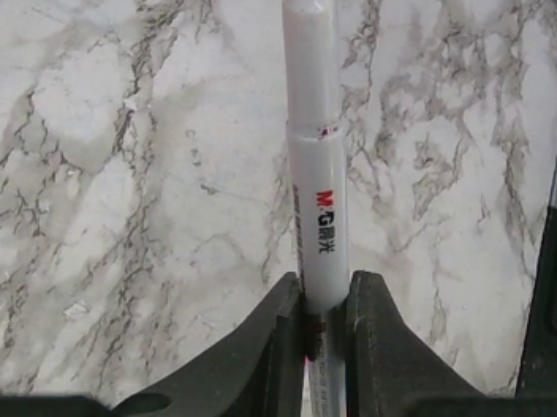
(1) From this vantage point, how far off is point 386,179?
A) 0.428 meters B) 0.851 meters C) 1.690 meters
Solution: A) 0.428 meters
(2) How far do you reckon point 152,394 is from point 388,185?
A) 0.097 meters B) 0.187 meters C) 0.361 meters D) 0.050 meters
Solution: C) 0.361 meters
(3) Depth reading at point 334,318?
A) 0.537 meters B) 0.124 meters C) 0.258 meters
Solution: B) 0.124 meters
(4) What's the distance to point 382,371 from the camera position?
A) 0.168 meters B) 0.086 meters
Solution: B) 0.086 meters
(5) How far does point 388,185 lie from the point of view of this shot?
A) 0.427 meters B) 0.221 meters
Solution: A) 0.427 meters
